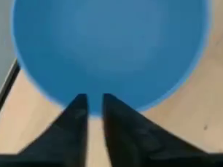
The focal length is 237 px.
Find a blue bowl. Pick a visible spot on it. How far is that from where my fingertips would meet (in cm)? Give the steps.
Where the fingertips would meet: pixel (98, 104), depth ~ 11.0 cm
Blue bowl: pixel (111, 17), depth ~ 23.8 cm
Forward = object depth - fingertip depth = 23.8 - 11.0 = 12.8 cm
Right of the fingertips ~ 2.4 cm
Down from the fingertips ~ -6.5 cm
Distance = sqrt(forward**2 + right**2 + down**2) = sqrt(12.8**2 + 2.4**2 + (-6.5)**2) = 14.6 cm
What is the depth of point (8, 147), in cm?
35.8
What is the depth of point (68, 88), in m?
0.217
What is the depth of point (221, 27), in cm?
26.7
